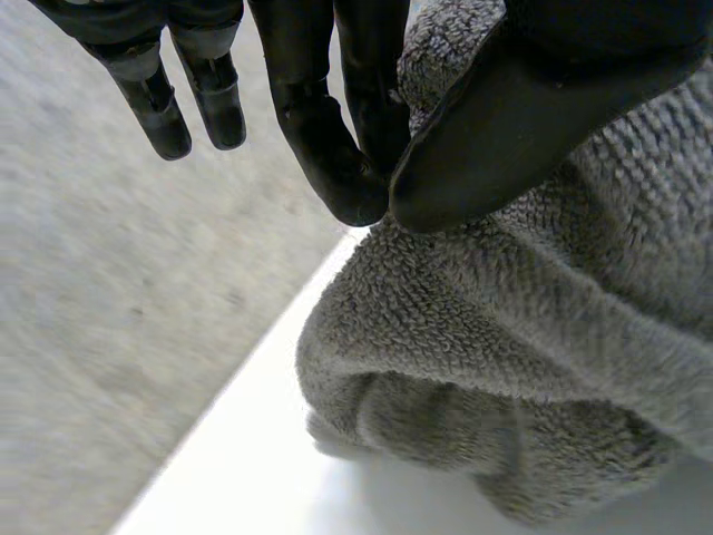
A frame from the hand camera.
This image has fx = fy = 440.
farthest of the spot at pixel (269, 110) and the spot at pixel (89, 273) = The spot at pixel (269, 110).
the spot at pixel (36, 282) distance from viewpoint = 18 inches.
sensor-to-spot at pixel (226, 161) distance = 27 inches.
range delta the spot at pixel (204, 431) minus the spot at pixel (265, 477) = 6 inches.
